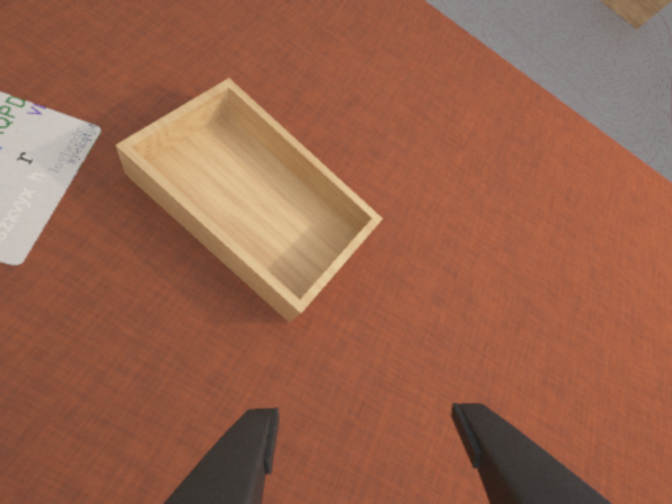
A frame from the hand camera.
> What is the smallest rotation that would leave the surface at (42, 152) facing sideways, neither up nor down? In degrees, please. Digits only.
90
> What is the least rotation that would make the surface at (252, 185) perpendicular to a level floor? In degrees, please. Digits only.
90
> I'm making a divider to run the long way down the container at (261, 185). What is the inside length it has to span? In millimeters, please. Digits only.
113
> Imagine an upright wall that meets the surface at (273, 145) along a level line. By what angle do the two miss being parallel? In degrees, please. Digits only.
1
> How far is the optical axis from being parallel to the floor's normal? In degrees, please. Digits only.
28
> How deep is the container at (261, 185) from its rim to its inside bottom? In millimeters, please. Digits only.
22
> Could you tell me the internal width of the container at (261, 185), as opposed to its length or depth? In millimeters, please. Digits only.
67
